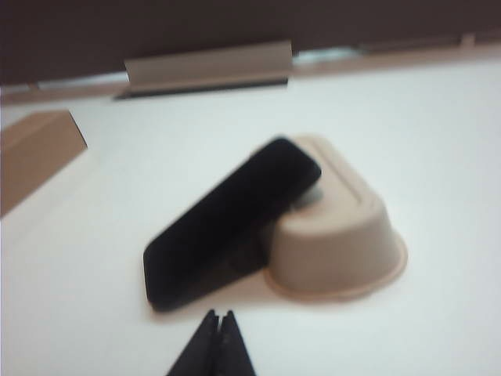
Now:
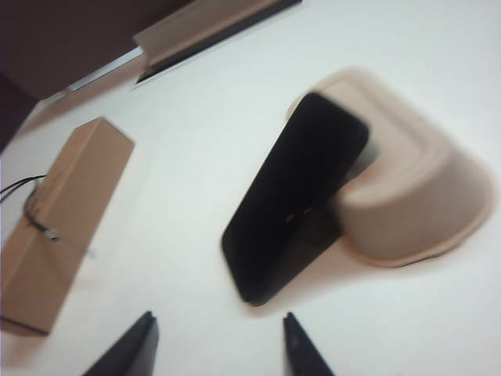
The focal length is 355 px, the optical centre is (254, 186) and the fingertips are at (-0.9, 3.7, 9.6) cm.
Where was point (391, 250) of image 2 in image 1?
[307, 284]
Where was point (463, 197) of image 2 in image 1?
[380, 253]
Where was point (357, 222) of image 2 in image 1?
[286, 252]
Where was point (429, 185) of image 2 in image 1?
[357, 231]
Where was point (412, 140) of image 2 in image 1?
[352, 194]
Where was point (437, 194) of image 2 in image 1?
[361, 242]
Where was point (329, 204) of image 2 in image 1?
[265, 232]
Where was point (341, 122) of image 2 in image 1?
[299, 162]
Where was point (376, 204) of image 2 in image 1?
[310, 235]
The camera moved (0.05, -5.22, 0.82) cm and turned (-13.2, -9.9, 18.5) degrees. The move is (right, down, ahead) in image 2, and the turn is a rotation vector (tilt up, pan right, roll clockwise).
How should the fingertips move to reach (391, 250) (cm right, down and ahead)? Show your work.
Match in image 1: (307, 284)
Lens distortion: small
Without the rotation = (307, 284) rotated by (13.2, 9.9, -18.5) degrees = (385, 172)
Shift in y = 172 - 250 = -78 px
Pixels from centre = 172 - 186 = -14 px
Depth = (focal length × move down - pixels from centre × move ahead) / shift = (355 × (-5.22) - (-14) × 0.82) / (-78) = (-1853.1 - (-11.48)) / (-78) = -1841.62 / (-78) = 23.6 cm
Right of the camera = (x - centre x) × depth / focal length = (391 - 254) × 23.6 / 355 = 9.1 cm
Down from the camera = (y - centre y) × depth / focal length = (250 - 186) × 23.6 / 355 = 4.3 cm
From the fingertips = (right, down, depth) - fingertips = (9.1, 4.3, 23.6) - (-0.9, 3.7, 9.6) = (10.0, 0.6, 14.0) cm
Between the fingers? no
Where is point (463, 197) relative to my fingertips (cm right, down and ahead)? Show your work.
Match in image 1: (380, 253)
Lens distortion: small
Without the rotation = (380, 253) rotated by (13.2, 9.9, -18.5) degrees = (456, 117)
Shift in y = 117 - 197 = -80 px
Pixels from centre = 117 - 186 = -69 px
Depth = (focal length × move down - pixels from centre × move ahead) / shift = (355 × (-5.22) - (-69) × 0.82) / (-80) = (-1853.1 - (-56.58)) / (-80) = -1796.52 / (-80) = 22.5 cm
Right of the camera ≈ 13.1 cm
Down from the camera ≈ 0.6 cm
From the fingertips = (right, down, depth) - fingertips = (13.1, 0.6, 22.5) - (-0.9, 3.7, 9.6) = (14.0, -3.1, 12.9) cm
Between the fingers? no
